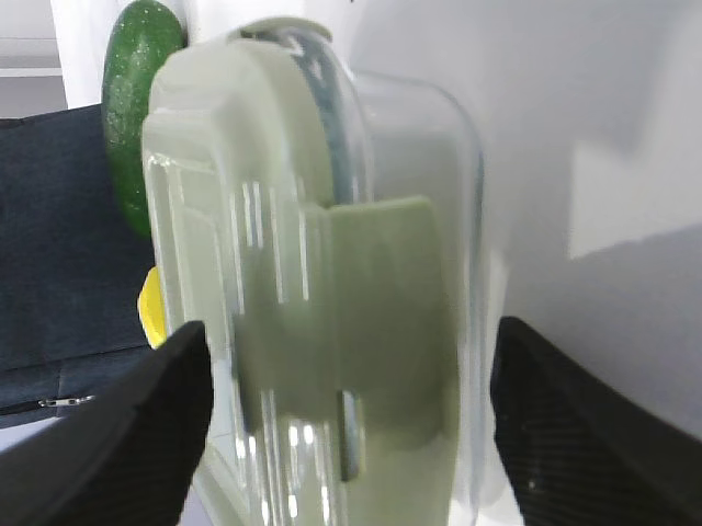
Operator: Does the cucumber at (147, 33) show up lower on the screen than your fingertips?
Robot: Nope.
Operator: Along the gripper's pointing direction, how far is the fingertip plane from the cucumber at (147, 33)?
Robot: 20.5 cm.
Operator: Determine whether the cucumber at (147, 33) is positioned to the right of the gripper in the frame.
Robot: Nope.
